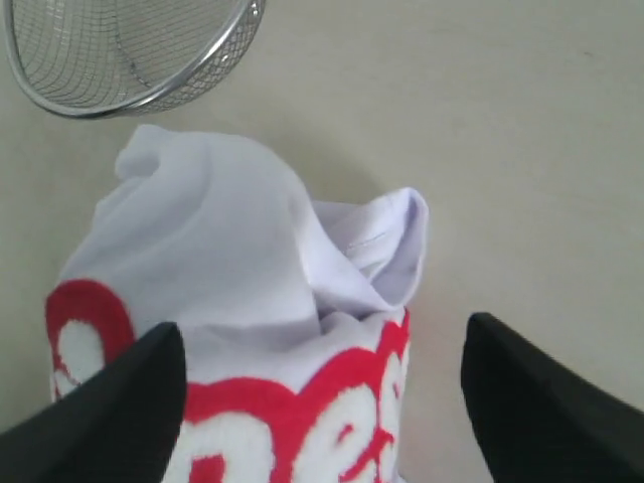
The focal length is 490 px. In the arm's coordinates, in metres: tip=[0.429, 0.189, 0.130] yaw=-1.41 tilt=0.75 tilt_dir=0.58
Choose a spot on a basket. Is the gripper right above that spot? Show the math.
Basket: at (130, 61)
Spot straight below the gripper: (418, 373)
Error right in the picture: about -0.207 m
Error up in the picture: about 0.226 m
Picture right, in the arm's axes = (cos(yaw), sin(yaw)) = (cos(-1.41), sin(-1.41)) = (0.160, -0.987)
Picture up, in the arm's axes = (-sin(yaw), cos(yaw)) = (0.987, 0.160)
Move = error right * picture right + error up * picture up = -0.207 * (0.160, -0.987) + 0.226 * (0.987, 0.160) = (0.190, 0.240) m
Goal = tip + move = (0.429, 0.189) + (0.190, 0.240) = (0.619, 0.429) m
Length of the move = sqrt(0.190^2 + 0.240^2) = 0.306 m
Lined up (within 0.02 m)? 0.306 >= 0.02, so no
